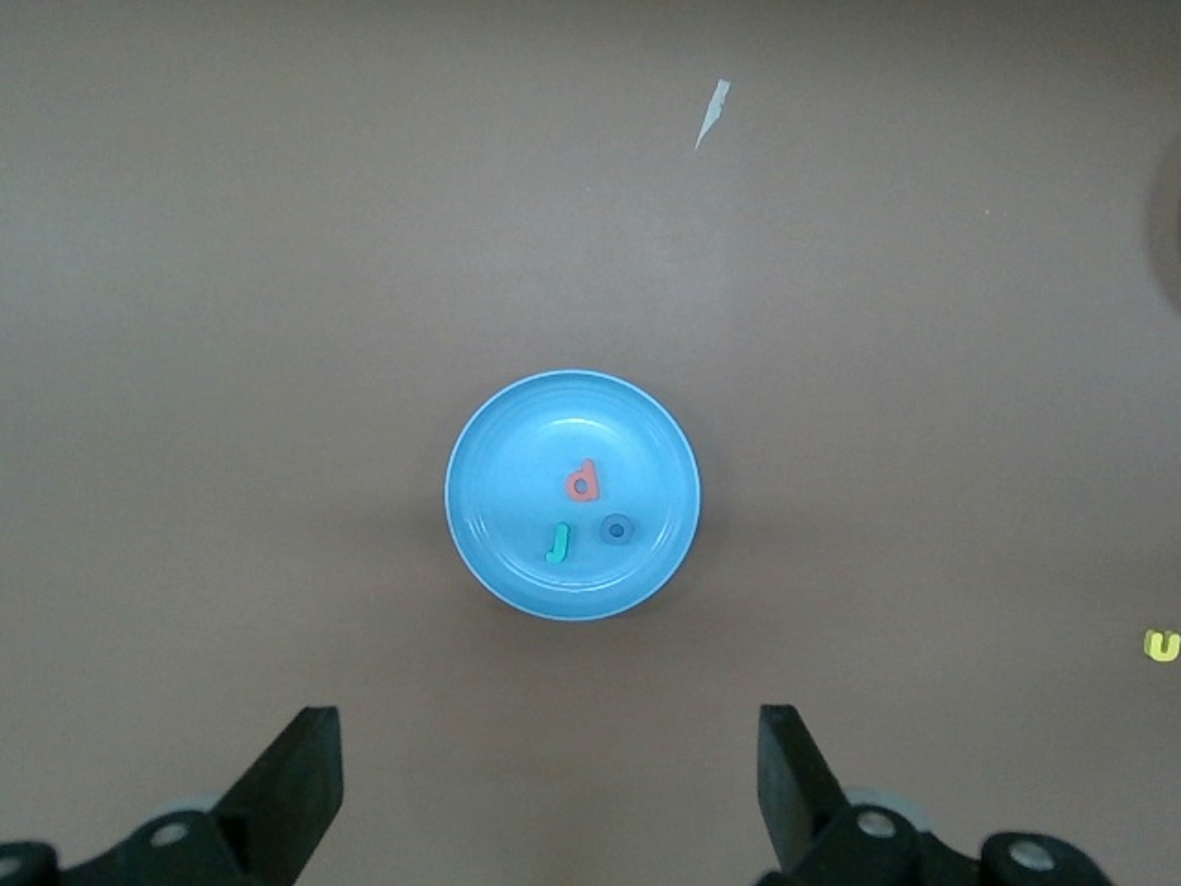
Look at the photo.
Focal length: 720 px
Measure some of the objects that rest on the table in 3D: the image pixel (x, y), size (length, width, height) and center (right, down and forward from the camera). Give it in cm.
blue plate: [571, 495]; [19.3, 19.3, 2.2]; [-1.4, 4.2, 57.0] cm

